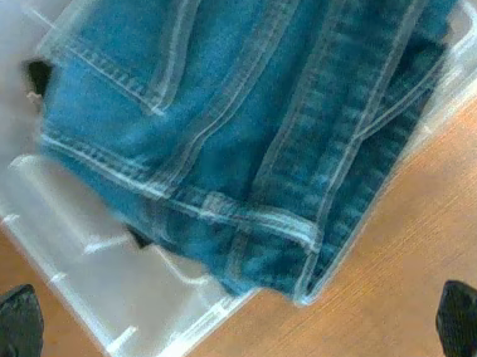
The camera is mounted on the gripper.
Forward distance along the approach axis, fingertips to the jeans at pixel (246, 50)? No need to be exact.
0.17 meters
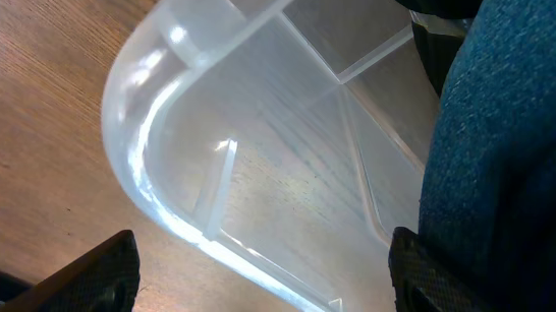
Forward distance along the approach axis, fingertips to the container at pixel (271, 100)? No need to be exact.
0.12 meters
